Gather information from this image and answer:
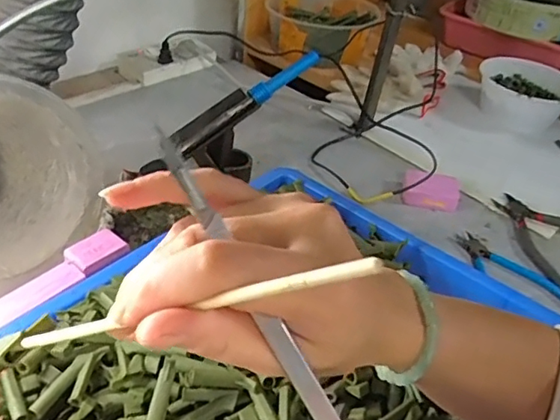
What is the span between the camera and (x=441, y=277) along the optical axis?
0.56 meters

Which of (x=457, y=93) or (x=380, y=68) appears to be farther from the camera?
(x=457, y=93)

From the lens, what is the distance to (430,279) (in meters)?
0.56

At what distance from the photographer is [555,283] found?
0.65 metres

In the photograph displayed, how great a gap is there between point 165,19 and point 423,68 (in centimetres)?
56.8

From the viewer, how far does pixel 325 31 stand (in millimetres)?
1063

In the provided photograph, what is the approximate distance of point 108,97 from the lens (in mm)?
991

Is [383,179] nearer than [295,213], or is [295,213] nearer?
[295,213]

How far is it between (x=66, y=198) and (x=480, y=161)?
0.62 metres

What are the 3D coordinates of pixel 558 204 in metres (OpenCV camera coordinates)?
(0.422, -0.008, 0.809)

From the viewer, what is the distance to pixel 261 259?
0.609 feet

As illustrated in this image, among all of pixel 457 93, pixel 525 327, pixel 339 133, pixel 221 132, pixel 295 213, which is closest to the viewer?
pixel 295 213

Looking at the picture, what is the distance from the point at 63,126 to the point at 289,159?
0.37m

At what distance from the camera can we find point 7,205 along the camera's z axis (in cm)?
63.8

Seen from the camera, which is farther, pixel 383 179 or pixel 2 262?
pixel 383 179

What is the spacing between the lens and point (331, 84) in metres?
1.04

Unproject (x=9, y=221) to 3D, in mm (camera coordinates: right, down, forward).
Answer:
(-313, 13, 622)

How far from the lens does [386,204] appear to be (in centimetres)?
75.8

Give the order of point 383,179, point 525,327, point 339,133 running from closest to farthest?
point 525,327, point 383,179, point 339,133

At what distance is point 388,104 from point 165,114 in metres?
0.43

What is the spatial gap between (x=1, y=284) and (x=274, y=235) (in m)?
0.46

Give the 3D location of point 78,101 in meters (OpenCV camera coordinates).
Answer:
(-0.368, -0.198, 0.970)

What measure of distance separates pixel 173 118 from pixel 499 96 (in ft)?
1.98
